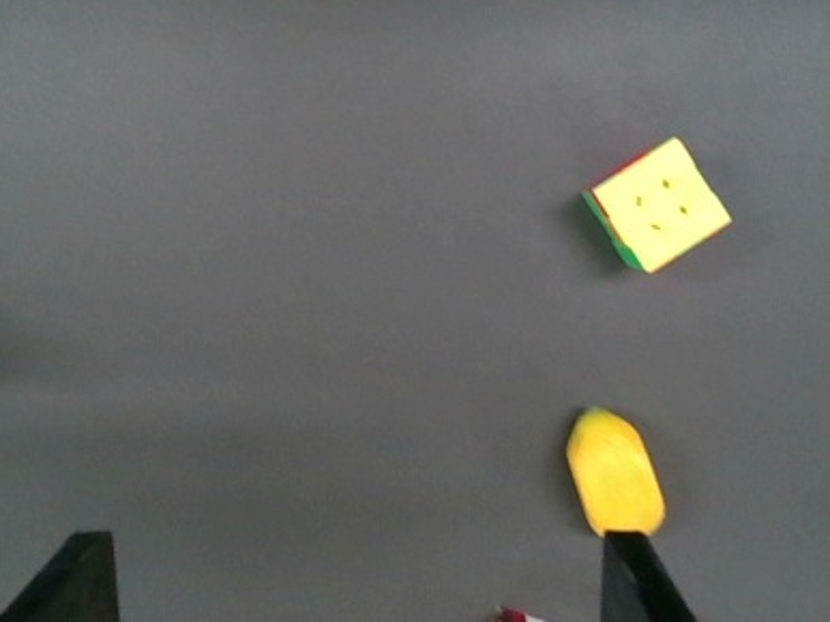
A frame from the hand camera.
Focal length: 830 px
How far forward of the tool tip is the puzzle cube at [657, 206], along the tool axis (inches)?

12

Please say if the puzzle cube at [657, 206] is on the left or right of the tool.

right

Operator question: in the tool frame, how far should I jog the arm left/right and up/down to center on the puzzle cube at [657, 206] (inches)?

6 right; 2 up

